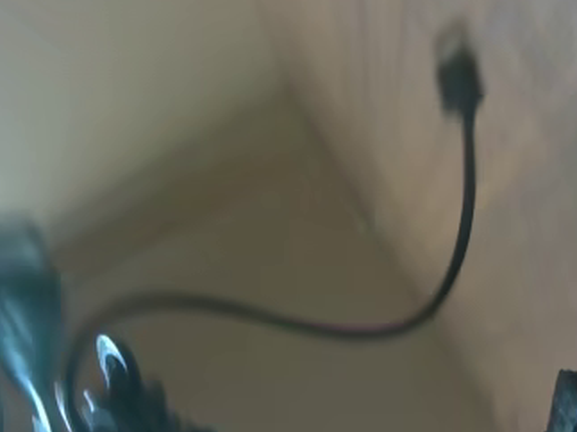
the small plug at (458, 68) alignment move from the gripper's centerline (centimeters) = right 9 and up 0
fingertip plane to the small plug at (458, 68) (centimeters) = 22
